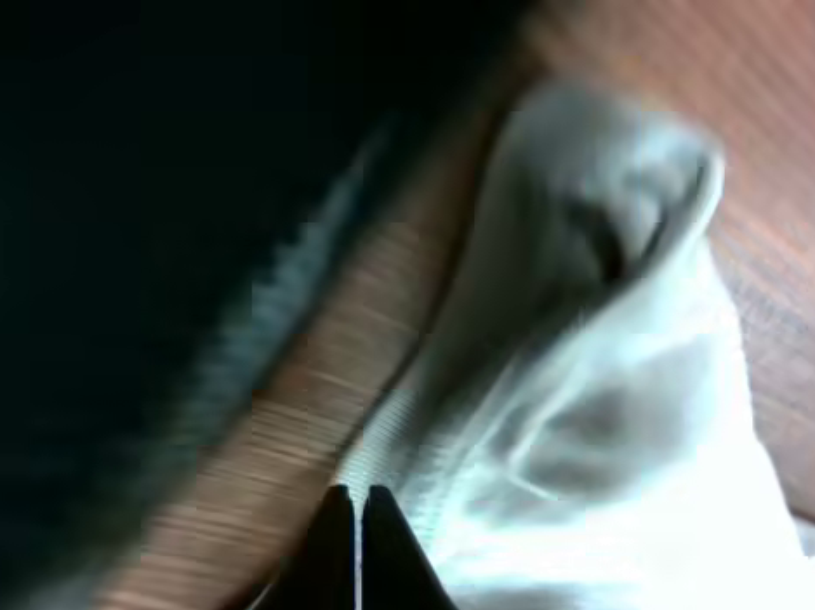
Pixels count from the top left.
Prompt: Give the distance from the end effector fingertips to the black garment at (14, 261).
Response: 6.7 cm.

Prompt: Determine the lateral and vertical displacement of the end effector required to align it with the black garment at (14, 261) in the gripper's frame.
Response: Left 5.1 cm, up 4.2 cm.

